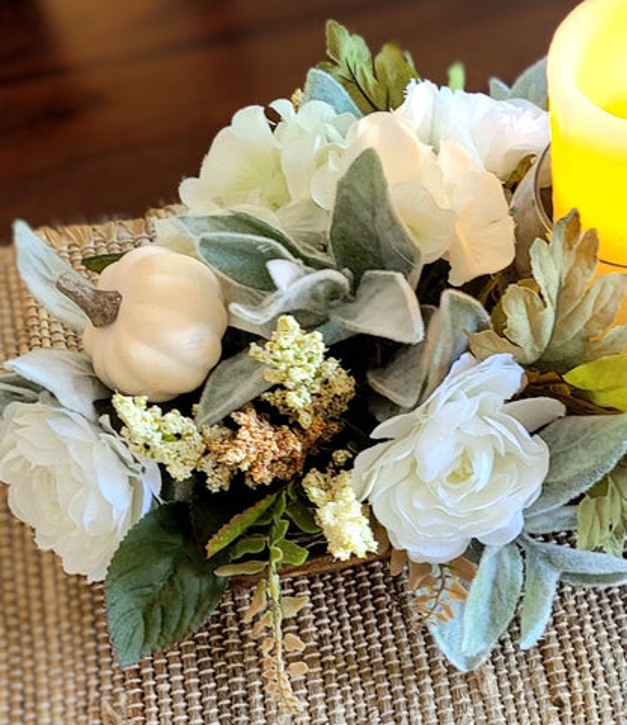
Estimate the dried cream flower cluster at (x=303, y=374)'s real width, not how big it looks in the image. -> 3.1cm.
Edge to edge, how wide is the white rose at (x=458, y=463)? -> 8.5cm.
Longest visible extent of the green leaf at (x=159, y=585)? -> 7.1cm.
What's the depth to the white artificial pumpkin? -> 65.2cm.
